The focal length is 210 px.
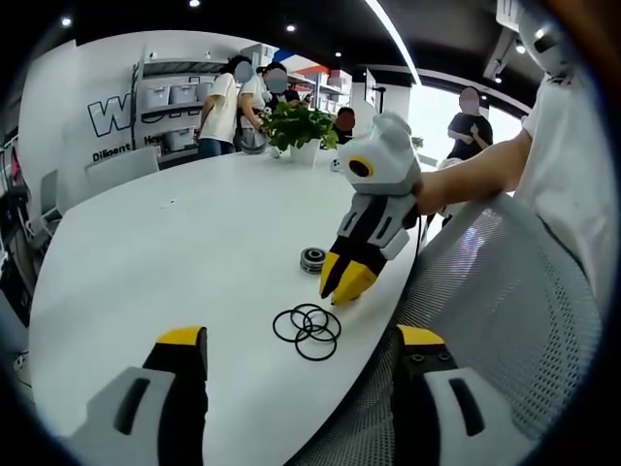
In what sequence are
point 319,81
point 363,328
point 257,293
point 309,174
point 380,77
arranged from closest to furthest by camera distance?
1. point 363,328
2. point 257,293
3. point 309,174
4. point 319,81
5. point 380,77

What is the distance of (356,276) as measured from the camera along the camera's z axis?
184mm

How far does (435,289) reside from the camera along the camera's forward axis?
0.850ft

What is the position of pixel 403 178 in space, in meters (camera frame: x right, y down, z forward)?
(0.091, -0.055, 0.173)

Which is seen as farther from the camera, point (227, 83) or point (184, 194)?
point (227, 83)

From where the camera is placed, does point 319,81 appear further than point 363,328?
Yes

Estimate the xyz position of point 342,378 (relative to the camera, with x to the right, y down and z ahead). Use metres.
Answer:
(0.034, 0.136, 0.161)

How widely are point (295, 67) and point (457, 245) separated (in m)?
4.504

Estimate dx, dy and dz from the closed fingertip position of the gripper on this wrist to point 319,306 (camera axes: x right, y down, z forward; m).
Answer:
(0.012, 0.027, 0.126)

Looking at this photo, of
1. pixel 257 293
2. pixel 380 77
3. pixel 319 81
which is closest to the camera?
pixel 257 293

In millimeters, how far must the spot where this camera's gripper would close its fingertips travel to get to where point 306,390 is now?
89

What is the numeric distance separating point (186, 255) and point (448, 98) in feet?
20.311

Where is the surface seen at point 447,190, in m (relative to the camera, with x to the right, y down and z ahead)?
(0.185, -0.060, 0.218)

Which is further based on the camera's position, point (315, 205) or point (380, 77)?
point (380, 77)

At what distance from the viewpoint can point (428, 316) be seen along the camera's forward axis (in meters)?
0.229

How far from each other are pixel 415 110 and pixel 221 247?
5914 mm

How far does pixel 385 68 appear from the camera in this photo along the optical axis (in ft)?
11.780

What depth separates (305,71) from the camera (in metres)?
3.335

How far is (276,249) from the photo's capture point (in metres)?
0.337

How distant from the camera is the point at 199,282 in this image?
255 mm

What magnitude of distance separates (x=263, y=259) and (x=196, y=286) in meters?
0.112

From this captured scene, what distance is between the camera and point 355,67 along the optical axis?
12.778ft

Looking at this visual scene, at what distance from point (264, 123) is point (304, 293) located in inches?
34.70

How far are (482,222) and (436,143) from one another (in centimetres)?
550.7

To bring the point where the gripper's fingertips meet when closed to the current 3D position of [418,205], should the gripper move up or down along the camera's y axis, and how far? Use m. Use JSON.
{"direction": "up", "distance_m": 0.095}

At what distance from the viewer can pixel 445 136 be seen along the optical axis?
390.4 centimetres

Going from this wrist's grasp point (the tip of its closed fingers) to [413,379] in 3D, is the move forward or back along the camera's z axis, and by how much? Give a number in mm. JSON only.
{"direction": "back", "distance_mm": 60}
